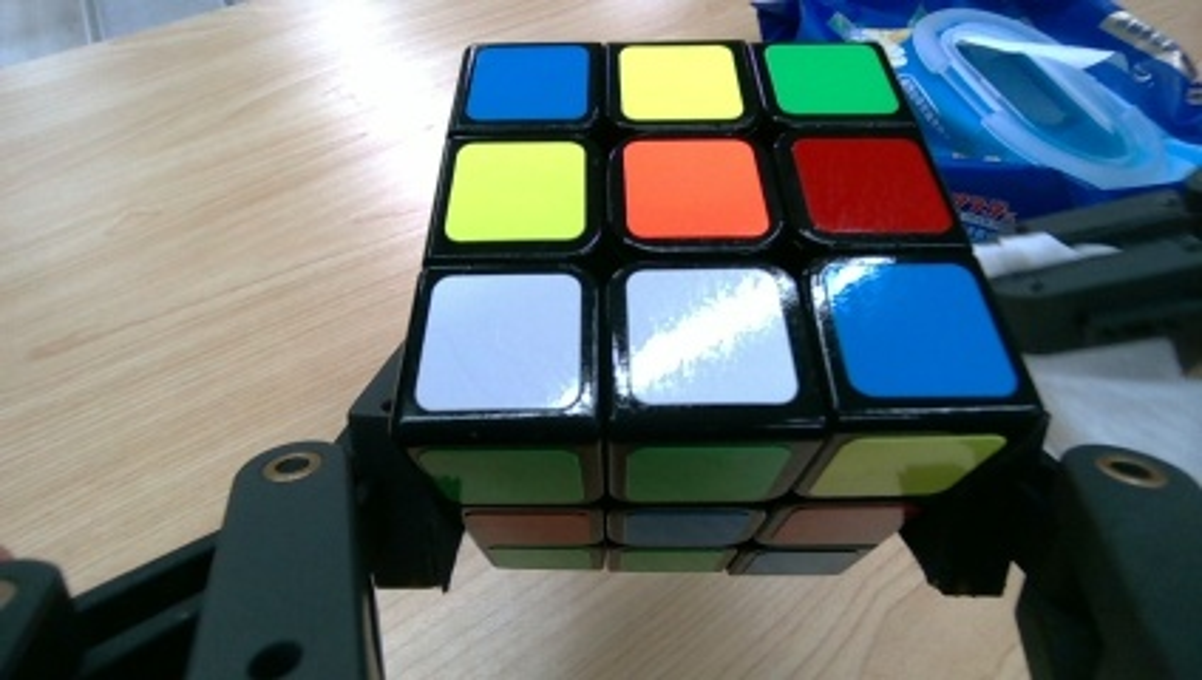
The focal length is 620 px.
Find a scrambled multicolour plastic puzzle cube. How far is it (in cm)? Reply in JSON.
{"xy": [712, 372], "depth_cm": 6.2}
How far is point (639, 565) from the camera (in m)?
0.118
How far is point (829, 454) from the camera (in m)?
0.064
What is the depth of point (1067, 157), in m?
0.200
